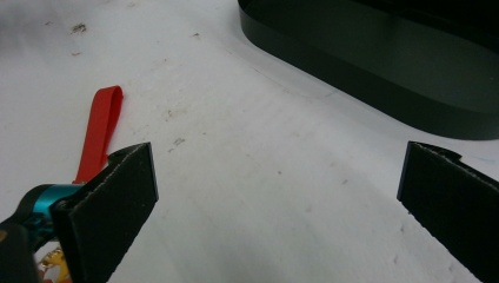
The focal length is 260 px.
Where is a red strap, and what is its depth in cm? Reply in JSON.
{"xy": [106, 104], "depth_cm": 21.6}
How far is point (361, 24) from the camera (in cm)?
27.2
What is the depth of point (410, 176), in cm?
8.4
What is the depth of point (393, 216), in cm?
15.8
